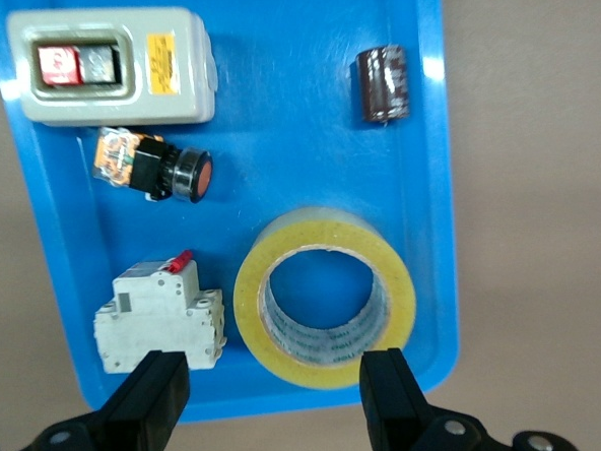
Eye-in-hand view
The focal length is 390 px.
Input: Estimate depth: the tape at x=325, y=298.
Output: Approximately 29.3 cm.
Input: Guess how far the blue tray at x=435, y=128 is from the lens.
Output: Approximately 23.9 cm.
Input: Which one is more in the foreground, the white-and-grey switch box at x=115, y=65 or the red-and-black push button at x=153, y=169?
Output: The white-and-grey switch box.
